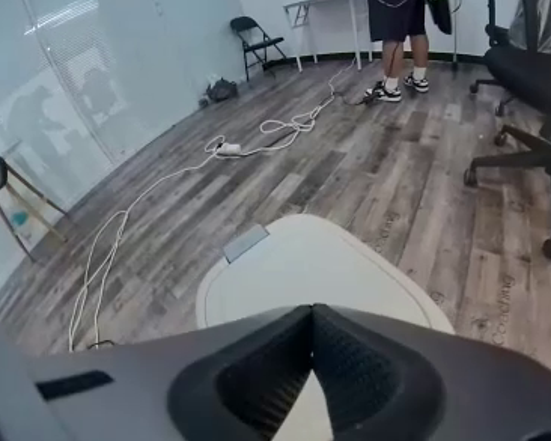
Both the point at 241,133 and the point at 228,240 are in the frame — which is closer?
the point at 228,240

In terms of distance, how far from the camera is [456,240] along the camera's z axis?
1.907ft

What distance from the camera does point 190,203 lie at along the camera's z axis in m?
1.18

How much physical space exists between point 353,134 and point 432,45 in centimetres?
172.9

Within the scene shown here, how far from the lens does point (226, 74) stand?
97.62 inches

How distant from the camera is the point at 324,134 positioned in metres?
1.21

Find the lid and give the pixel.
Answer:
[313,259]

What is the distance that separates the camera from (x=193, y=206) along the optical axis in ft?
3.76

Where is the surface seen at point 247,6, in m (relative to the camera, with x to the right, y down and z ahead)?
(-0.468, -2.716, 2.199)

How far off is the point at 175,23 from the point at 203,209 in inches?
87.46

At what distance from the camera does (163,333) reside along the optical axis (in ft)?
2.41

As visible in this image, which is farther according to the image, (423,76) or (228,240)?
(423,76)

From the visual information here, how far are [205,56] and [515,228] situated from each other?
303.8 cm

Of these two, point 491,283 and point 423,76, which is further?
point 423,76

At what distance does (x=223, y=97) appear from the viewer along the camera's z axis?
2.29 m

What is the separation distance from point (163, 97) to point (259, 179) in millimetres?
1819

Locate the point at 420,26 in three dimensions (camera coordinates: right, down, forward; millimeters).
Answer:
(868, -1200, 915)

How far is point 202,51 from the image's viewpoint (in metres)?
2.15
